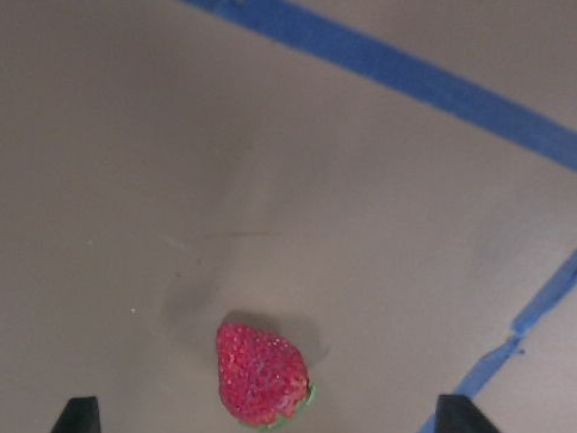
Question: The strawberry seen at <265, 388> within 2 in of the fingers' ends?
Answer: Yes.

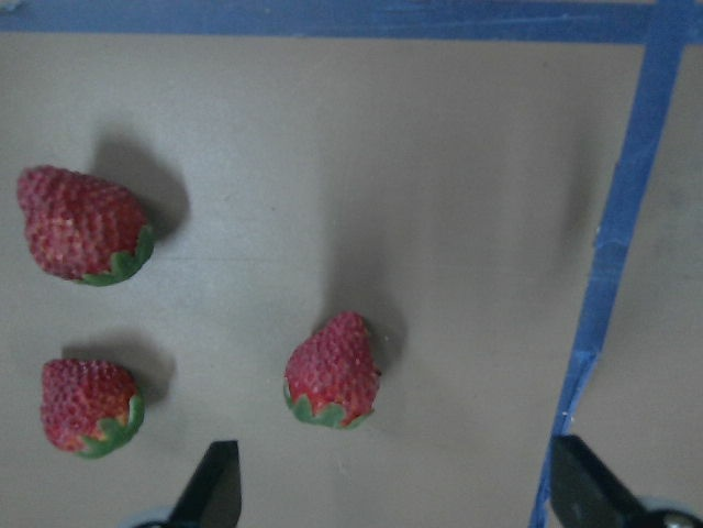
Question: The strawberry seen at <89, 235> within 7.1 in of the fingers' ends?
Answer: Yes.

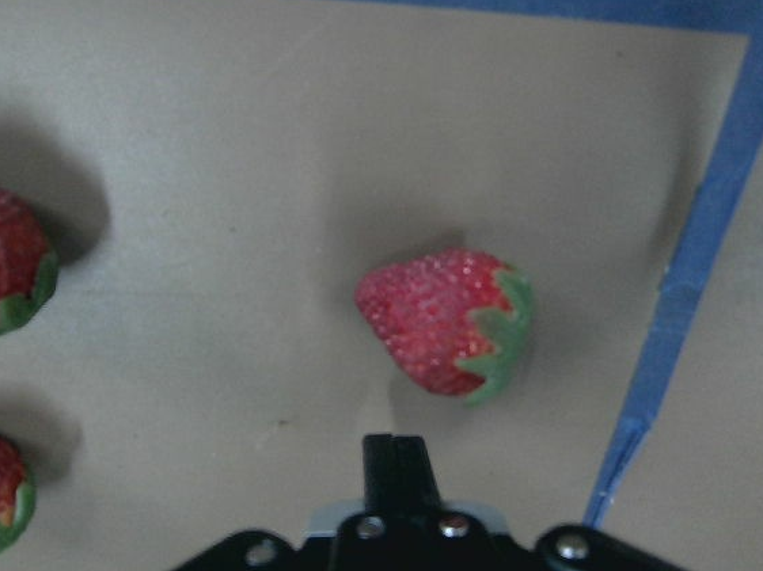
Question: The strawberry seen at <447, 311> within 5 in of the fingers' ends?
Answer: Yes.

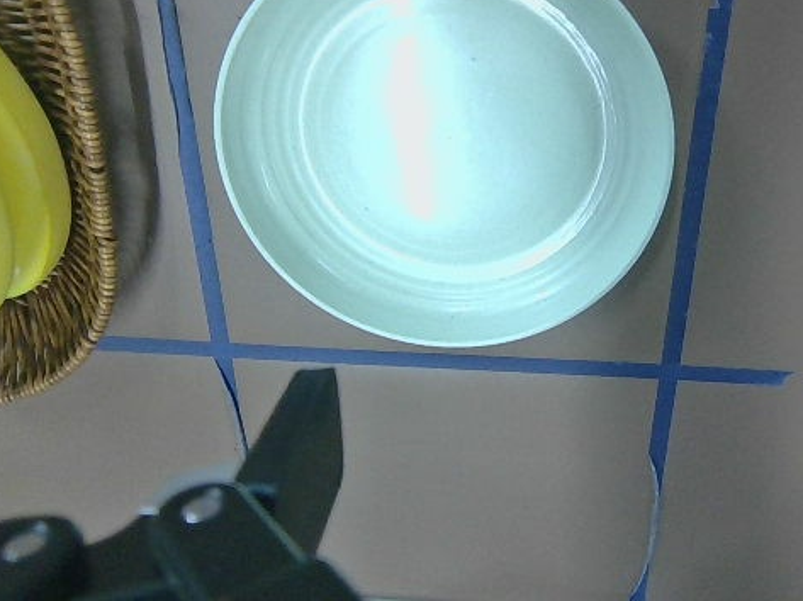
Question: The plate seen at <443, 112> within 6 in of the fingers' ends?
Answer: No.

